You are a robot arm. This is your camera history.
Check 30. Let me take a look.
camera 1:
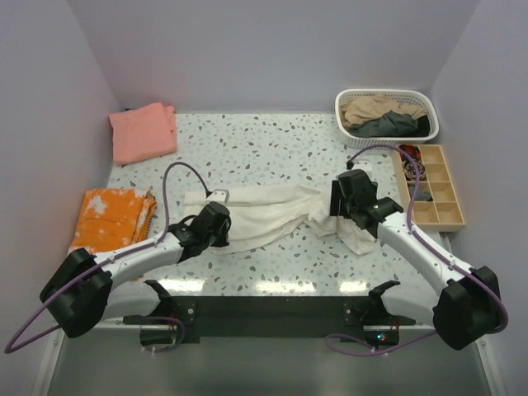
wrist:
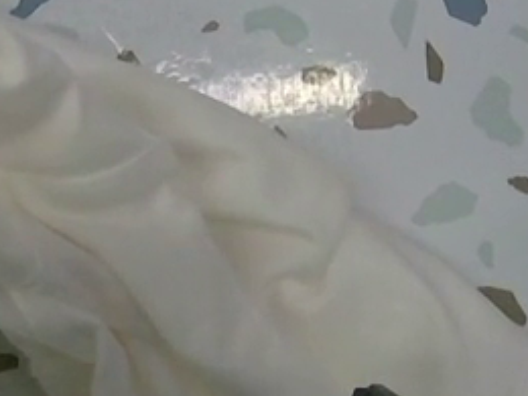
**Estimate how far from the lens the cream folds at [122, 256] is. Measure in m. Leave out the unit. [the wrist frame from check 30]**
0.178

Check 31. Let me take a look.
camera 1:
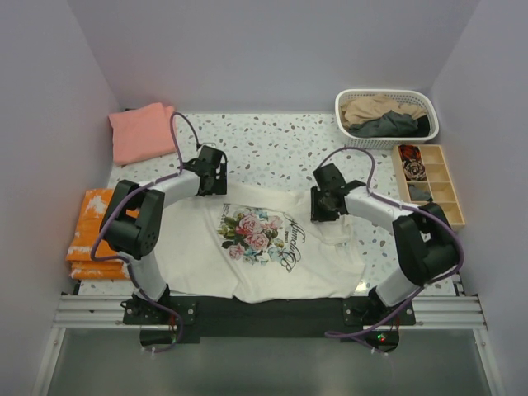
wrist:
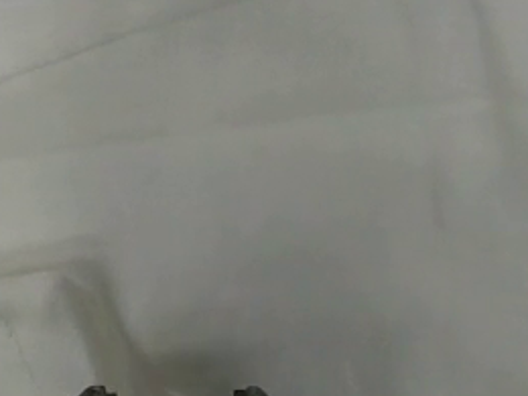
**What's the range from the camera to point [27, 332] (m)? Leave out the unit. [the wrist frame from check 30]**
0.159

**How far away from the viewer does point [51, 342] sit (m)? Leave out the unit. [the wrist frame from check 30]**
0.164

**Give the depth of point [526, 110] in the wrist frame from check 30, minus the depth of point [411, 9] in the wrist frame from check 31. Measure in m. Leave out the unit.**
0.127

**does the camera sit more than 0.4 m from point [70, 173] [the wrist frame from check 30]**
no

